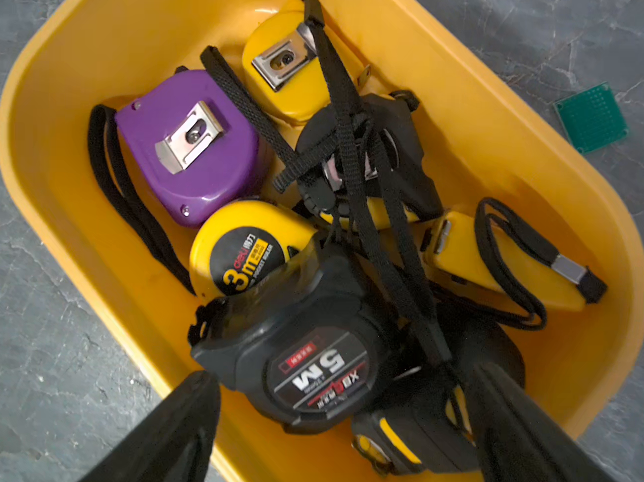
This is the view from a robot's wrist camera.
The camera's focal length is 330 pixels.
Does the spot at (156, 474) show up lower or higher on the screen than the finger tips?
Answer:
lower
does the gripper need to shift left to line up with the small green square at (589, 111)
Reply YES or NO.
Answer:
NO
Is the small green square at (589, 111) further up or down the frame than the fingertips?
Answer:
up
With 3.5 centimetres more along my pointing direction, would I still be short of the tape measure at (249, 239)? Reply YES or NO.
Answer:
YES
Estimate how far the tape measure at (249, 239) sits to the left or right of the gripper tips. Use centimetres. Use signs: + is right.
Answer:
-4.6
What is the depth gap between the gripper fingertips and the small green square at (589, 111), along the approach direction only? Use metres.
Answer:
0.121
